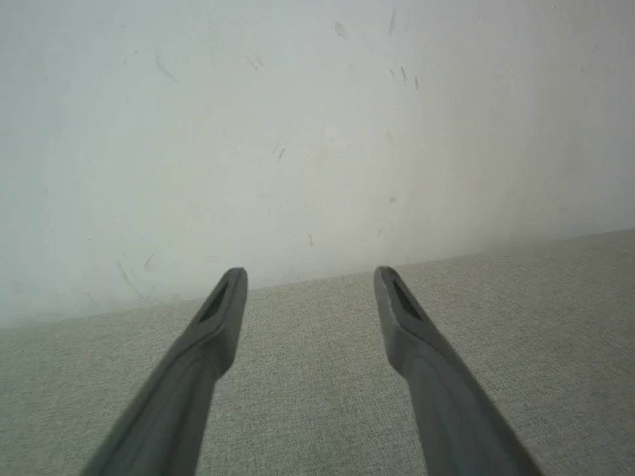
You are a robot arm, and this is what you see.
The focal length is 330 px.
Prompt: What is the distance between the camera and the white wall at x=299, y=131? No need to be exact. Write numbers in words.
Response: Sixteen inches.

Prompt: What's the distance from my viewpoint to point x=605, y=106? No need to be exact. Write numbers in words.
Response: Eighteen inches.

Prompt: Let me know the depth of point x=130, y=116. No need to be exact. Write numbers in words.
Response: Fifteen inches.

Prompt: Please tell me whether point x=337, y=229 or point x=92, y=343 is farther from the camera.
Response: Point x=337, y=229.

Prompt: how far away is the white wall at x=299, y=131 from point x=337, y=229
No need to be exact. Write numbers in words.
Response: Six inches.

